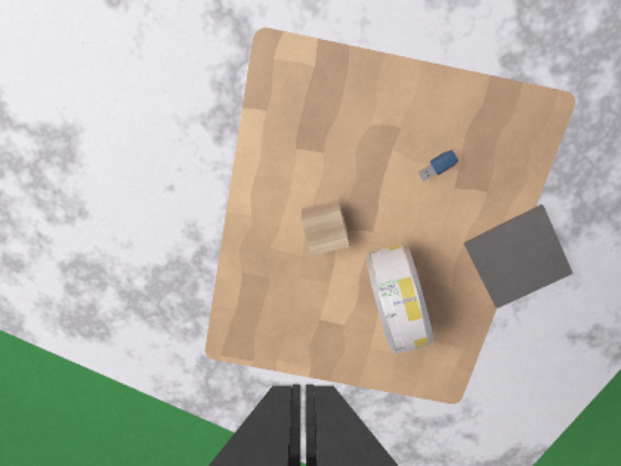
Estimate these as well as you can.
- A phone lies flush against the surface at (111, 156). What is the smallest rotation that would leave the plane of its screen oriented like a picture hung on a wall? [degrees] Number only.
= 90
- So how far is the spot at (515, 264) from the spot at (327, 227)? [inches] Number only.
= 6.6
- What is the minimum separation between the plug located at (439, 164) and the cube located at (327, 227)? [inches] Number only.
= 2.6
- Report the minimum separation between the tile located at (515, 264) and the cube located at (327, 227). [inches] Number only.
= 3.9
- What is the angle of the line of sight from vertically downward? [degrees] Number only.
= 20
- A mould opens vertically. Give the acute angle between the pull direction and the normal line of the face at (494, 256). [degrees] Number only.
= 0
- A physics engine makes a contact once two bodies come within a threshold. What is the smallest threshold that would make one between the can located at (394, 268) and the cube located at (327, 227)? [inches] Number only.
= 0.6
